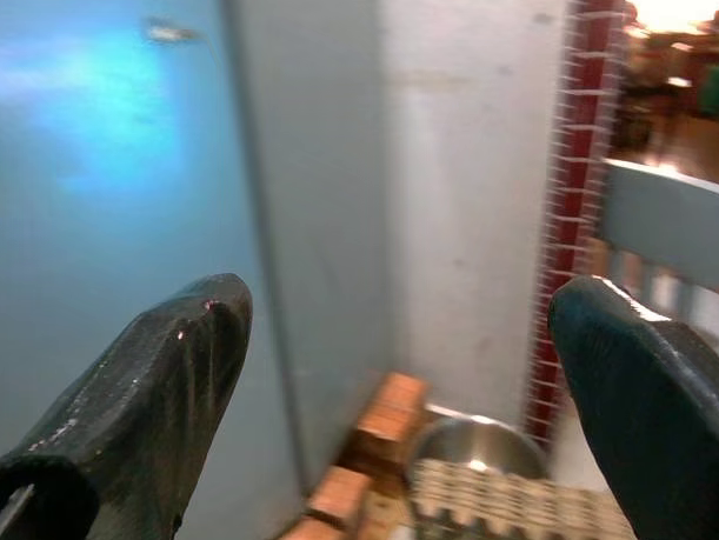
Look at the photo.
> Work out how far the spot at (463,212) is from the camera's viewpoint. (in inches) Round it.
36
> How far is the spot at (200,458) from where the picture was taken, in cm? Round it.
8
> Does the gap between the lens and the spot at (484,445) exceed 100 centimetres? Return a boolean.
False
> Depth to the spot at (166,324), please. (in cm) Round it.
7
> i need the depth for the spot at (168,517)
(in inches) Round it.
3
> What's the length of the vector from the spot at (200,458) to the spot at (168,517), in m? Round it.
0.01
